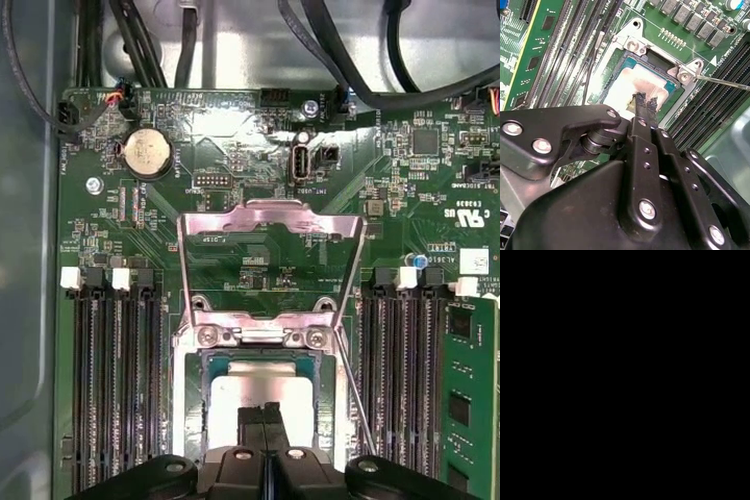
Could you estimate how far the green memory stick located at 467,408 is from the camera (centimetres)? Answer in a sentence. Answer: The estimated depth of the green memory stick located at 467,408 from the camera is 16.1 cm.
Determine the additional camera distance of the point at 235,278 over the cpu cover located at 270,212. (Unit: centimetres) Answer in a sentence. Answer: The extra depth of the point at 235,278 over the cpu cover located at 270,212 is 5.0 cm.
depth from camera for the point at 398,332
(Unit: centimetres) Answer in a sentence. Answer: The camera sees the point at 398,332 at a depth of 18.0 cm.
